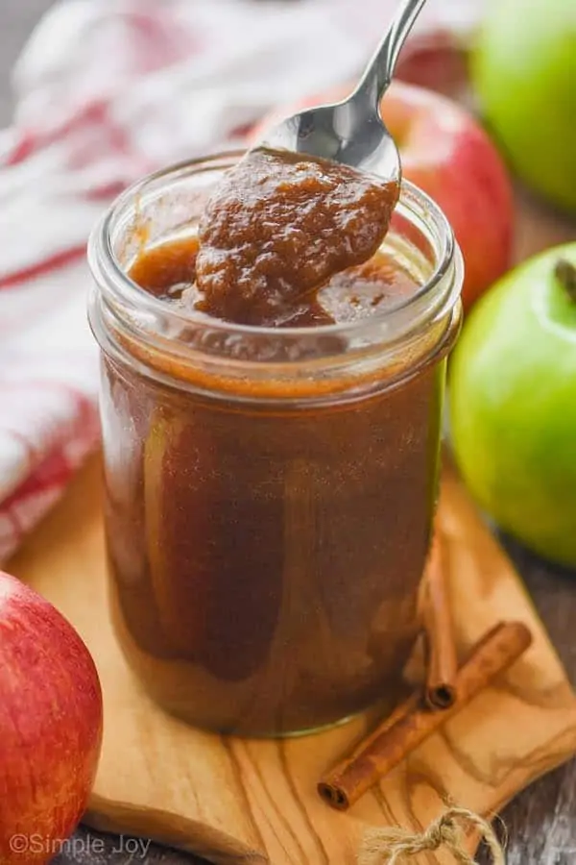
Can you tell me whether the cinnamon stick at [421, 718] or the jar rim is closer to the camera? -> jar rim
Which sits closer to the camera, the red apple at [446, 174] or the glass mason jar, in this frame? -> glass mason jar
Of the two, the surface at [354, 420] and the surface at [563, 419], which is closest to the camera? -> surface at [354, 420]
